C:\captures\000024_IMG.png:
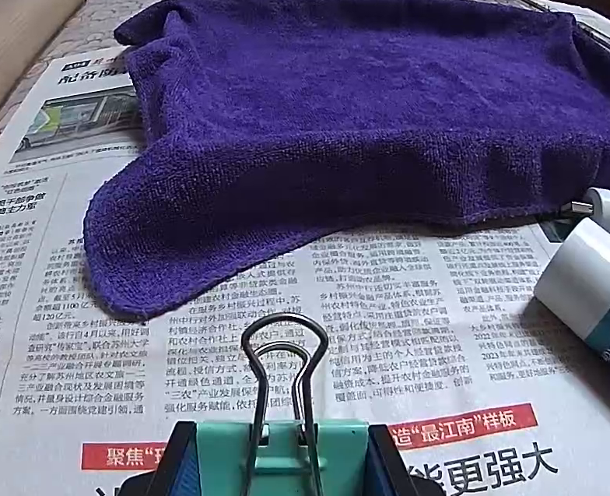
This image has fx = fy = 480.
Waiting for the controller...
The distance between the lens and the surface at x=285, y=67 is 268 millimeters.
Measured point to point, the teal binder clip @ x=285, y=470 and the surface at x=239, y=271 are 75 millimeters apart.
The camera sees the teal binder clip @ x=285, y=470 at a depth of 101 millimeters.
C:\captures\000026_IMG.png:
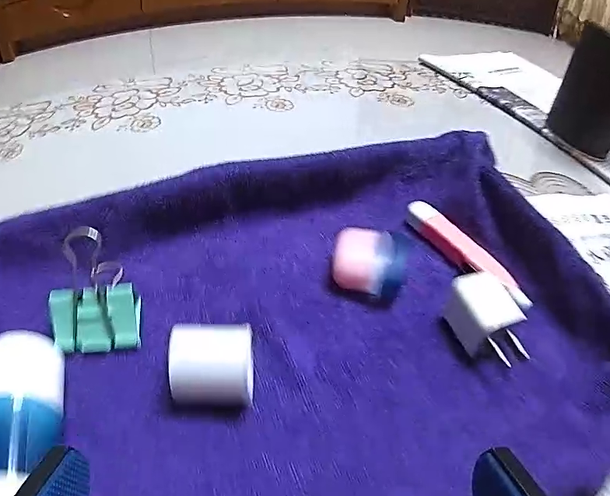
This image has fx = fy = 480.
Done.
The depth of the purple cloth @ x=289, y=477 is 163 millimeters.
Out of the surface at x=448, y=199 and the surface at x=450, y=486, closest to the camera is the surface at x=450, y=486.
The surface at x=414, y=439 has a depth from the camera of 178 millimeters.
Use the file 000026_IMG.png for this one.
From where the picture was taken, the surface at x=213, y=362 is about 169 millimeters away.
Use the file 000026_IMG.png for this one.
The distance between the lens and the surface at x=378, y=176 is 276 millimeters.
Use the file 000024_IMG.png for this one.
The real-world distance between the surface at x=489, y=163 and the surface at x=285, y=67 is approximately 146 millimeters.
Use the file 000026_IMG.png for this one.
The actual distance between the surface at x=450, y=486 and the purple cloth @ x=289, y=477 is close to 64 millimeters.
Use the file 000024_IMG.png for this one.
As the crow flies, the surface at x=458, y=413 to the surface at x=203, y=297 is 87 millimeters.
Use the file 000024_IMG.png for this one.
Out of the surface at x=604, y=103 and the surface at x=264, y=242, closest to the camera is the surface at x=264, y=242.
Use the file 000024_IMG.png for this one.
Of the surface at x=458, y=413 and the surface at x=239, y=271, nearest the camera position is the surface at x=458, y=413.
